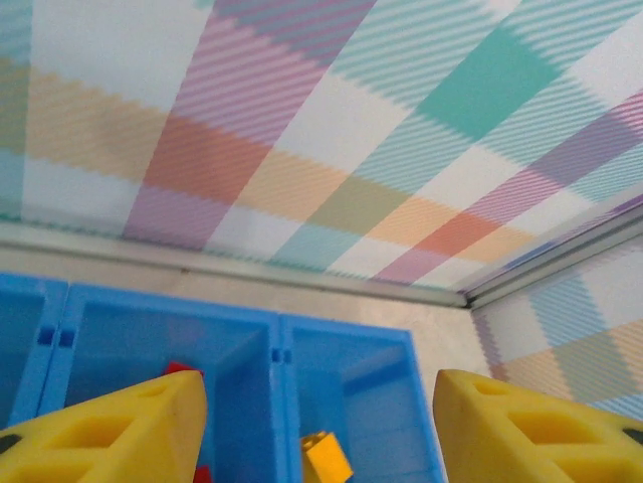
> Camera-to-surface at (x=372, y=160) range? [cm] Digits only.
37.7
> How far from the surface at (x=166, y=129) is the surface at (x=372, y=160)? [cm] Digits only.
18.5
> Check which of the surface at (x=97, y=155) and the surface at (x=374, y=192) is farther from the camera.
surface at (x=374, y=192)
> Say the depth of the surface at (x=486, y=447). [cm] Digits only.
6.7
